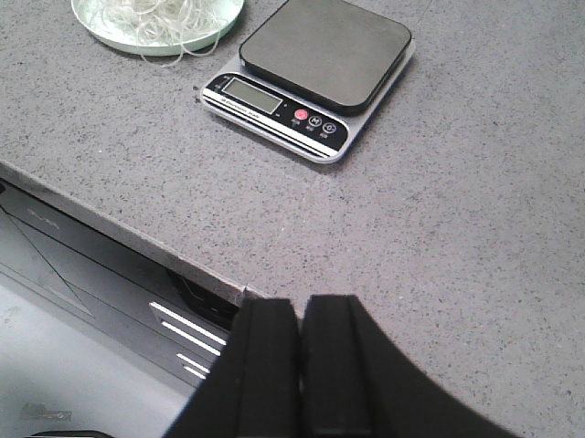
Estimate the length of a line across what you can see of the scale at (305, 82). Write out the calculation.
True span: about 14.1 cm
Edges: (254, 32), (372, 112)
Span in the image = sqrt((372 - 254)^2 + (112 - 32)^2) = 143 px
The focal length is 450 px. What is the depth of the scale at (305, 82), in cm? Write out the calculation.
Depth = focal length * true span / span in the image = 450 * 14.1 / 143 = 44.4 cm
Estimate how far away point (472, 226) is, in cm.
38.0
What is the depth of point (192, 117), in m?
0.427
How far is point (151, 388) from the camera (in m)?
1.098
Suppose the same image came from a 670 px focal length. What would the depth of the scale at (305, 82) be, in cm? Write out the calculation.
Depth = focal length * true span / span in the image = 670 * 14.1 / 143 = 66.1 cm
